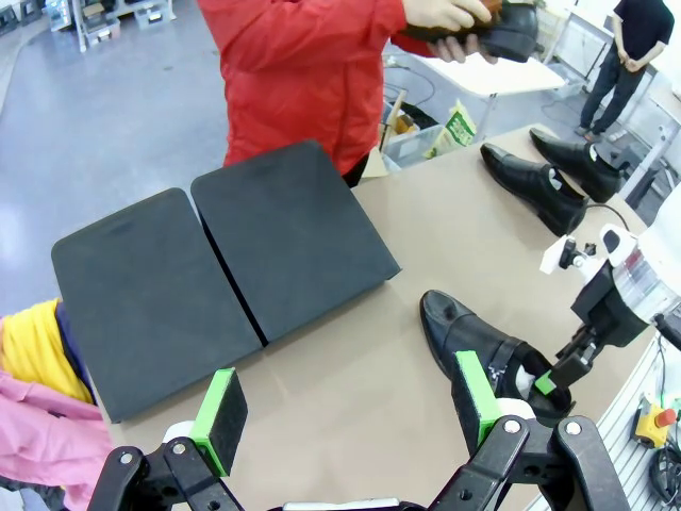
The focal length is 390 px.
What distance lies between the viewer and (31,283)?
4.687ft

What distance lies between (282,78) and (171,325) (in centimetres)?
42.9

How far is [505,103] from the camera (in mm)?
2790

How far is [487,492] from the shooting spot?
0.231 feet

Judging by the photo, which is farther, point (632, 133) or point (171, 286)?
point (632, 133)

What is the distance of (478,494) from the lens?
7.0 cm

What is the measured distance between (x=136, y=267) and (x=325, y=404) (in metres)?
0.301

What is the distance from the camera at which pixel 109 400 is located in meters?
0.380

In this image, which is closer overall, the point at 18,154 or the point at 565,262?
the point at 565,262

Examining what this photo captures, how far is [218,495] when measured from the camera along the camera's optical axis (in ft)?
0.248

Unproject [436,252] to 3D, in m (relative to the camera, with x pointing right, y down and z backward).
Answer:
(0.162, -0.015, -0.647)

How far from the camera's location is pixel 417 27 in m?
0.437

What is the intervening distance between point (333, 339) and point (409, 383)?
4.86 inches

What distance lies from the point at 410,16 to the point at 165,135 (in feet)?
6.836

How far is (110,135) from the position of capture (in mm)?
2055

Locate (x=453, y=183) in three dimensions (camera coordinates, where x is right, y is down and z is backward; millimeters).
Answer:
(227, -159, -754)

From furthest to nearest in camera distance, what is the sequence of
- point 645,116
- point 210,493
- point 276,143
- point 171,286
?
point 645,116 > point 276,143 > point 171,286 > point 210,493
